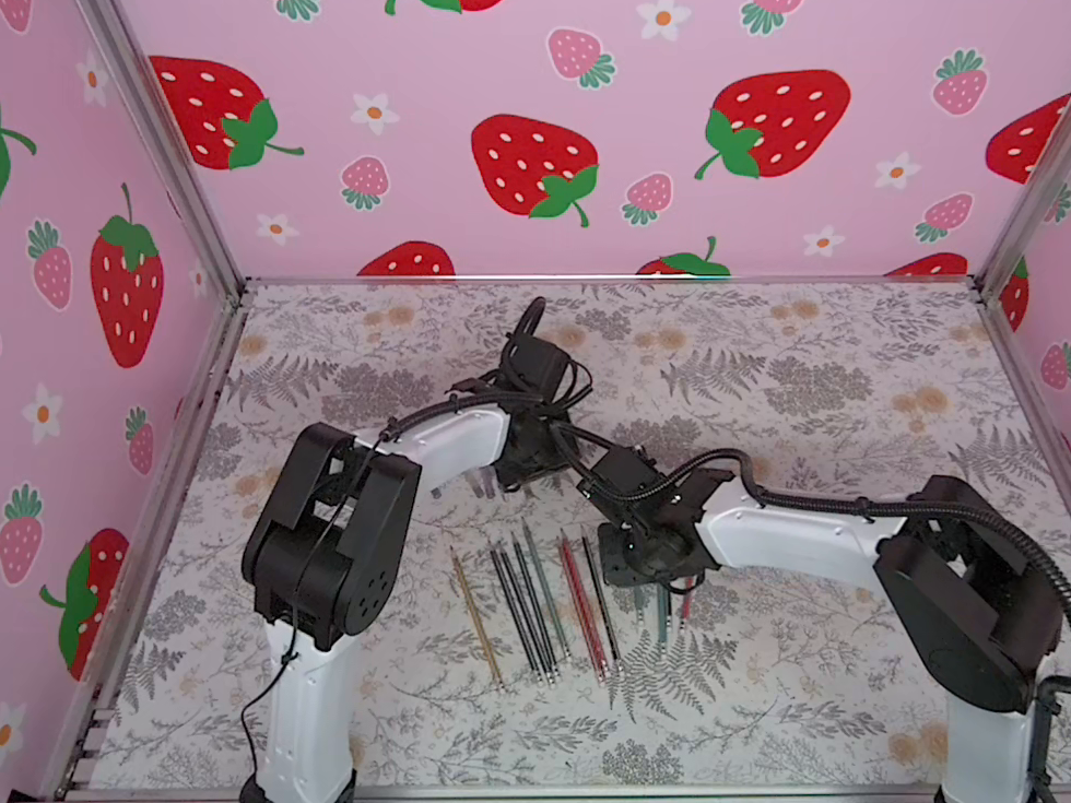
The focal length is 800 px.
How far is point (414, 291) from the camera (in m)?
1.23
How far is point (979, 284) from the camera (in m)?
1.27
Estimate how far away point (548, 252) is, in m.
1.24
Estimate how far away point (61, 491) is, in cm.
84.2
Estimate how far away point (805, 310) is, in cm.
121.2
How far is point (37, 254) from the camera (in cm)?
82.8
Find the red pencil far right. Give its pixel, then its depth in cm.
(593, 639), 88.7 cm
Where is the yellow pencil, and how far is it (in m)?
(461, 573), 0.941 m
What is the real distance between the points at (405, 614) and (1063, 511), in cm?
81.6
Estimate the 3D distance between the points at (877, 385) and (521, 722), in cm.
65.4
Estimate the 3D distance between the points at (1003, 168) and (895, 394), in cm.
36.0
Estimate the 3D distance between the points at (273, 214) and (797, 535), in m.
0.92
